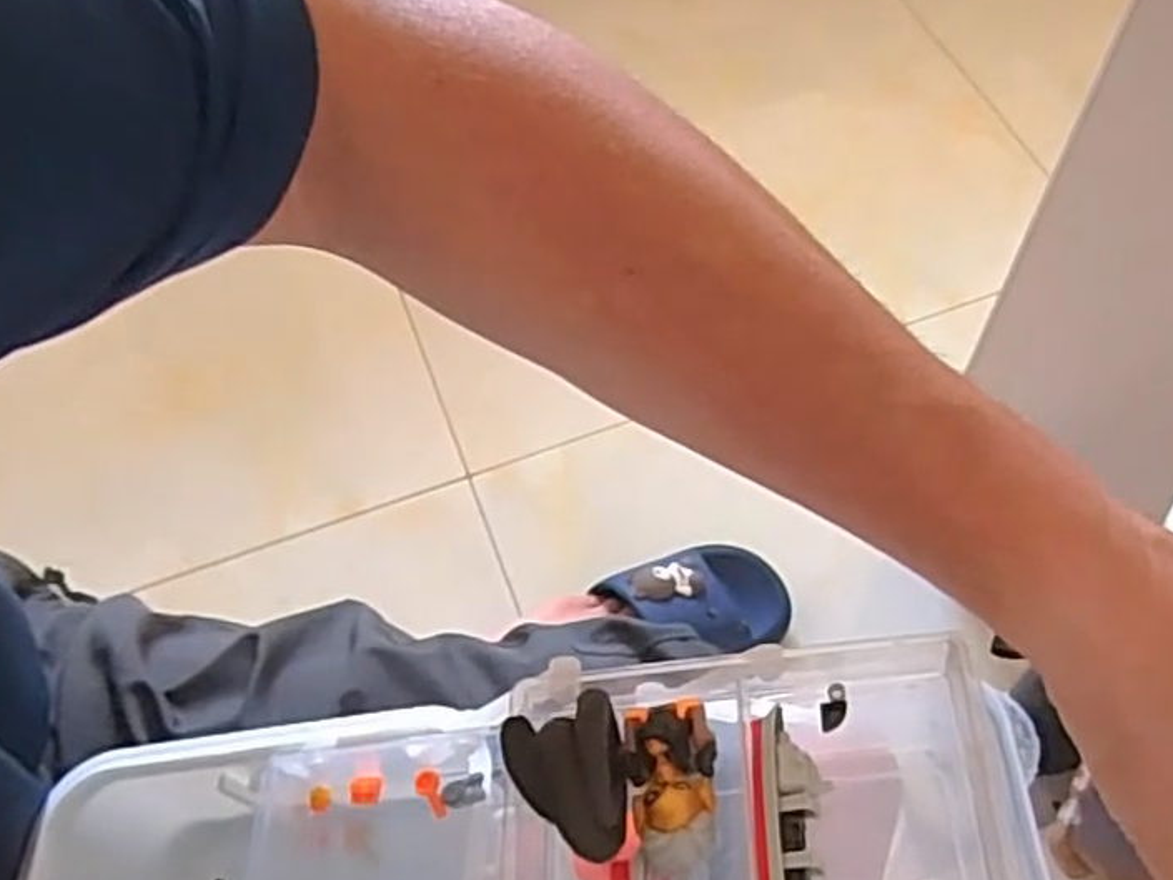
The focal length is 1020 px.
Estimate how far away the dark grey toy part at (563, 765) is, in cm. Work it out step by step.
Opposite edges: (590, 687), (591, 863)
True size ≈ 4.5 cm
Apparent size = √((591 − 590)² + (863 − 687)²) = 176 px
Distance = focal length × true size / apparent size = 1020 × 4.5 / 176 = 26.1 cm
